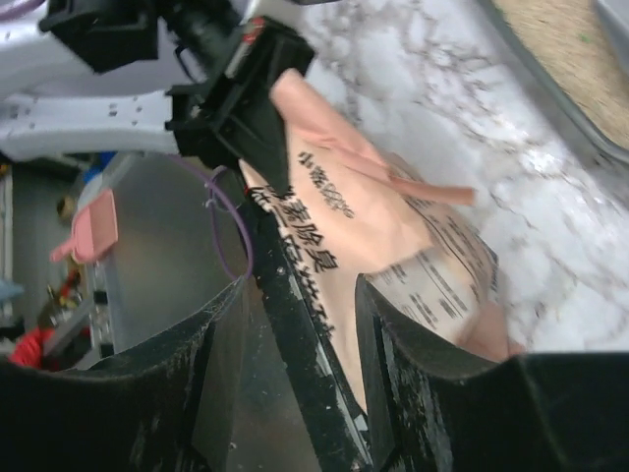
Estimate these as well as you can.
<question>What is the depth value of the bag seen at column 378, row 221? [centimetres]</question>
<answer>Approx. 29.2 cm</answer>
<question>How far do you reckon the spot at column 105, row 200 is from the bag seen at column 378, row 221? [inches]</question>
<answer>Approx. 30.0 in</answer>
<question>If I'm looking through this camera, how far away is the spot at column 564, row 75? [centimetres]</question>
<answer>Approx. 34.0 cm</answer>
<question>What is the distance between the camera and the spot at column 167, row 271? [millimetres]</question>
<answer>Approx. 669 mm</answer>
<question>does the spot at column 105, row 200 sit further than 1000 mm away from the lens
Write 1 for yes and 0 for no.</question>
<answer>0</answer>
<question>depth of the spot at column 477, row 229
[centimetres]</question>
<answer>Approx. 37.1 cm</answer>
